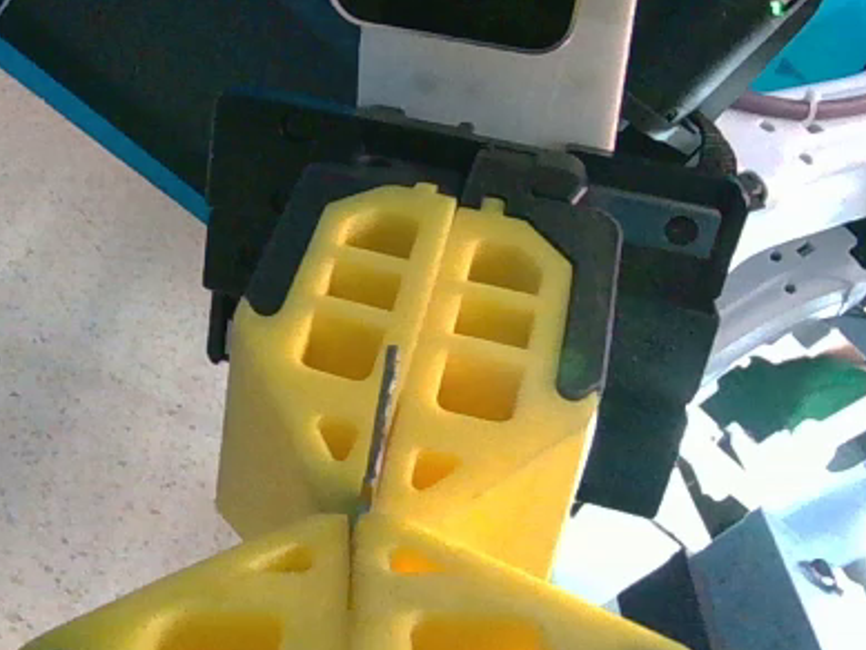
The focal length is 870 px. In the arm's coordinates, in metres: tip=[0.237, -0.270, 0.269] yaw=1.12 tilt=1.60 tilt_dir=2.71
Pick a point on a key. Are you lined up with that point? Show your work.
Key: at (381, 426)
Where the gripper would land, going straight down: below the picture
Offset right in the picture ≈ -0.002 m
Offset up in the picture ≈ 0.015 m
Picture right, in the arm's axes = (cos(yaw), sin(yaw)) = (cos(1.12), sin(1.12)) = (0.436, 0.900)
Picture up, in the arm's axes = (-sin(yaw), cos(yaw)) = (-0.900, 0.436)
Move = offset right × picture right + offset up × picture up = -0.002 × (0.436, 0.900) + 0.015 × (-0.900, 0.436) = (-0.014, 0.005) m
Target = tip + move = (0.237, -0.270) + (-0.014, 0.005) = (0.223, -0.265) m
Distance to move = √((-0.014)² + 0.005²) = 0.015 m
Lined up (within 0.02 m)? 0.015 < 0.02, so yes
